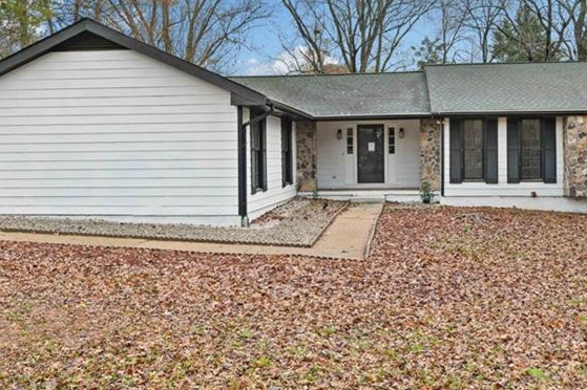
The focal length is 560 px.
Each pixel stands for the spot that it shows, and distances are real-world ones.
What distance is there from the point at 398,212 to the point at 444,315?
8.03 metres

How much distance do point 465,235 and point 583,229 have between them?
3.16 m

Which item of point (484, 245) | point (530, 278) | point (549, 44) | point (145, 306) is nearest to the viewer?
point (145, 306)

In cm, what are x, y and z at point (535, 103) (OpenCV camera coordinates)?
(665, -253, 1461)

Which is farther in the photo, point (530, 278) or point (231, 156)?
point (231, 156)

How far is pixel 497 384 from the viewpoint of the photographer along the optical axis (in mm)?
4327

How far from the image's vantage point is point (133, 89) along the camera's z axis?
38.9 ft

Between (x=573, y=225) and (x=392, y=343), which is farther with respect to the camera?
(x=573, y=225)

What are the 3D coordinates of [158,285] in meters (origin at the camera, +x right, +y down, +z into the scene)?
(-1.68, 1.14, 7.42)

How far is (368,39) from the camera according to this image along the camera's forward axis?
88.4ft

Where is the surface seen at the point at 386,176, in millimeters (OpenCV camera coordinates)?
(2926, -578, 17117)

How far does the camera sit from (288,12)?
27.9 metres

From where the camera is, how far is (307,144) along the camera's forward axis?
17.2m

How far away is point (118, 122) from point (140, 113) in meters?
0.49

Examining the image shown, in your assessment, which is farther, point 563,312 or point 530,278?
point 530,278

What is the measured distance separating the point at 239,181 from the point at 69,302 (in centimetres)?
524

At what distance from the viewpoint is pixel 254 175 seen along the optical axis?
41.6 feet

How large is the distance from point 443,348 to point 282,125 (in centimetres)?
1093

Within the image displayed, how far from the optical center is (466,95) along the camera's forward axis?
15858 mm

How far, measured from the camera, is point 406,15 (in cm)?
2639

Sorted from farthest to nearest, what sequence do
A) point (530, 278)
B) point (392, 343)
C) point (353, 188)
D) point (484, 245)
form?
1. point (353, 188)
2. point (484, 245)
3. point (530, 278)
4. point (392, 343)

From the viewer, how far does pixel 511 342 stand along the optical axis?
525cm

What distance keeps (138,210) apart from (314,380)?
8501 millimetres
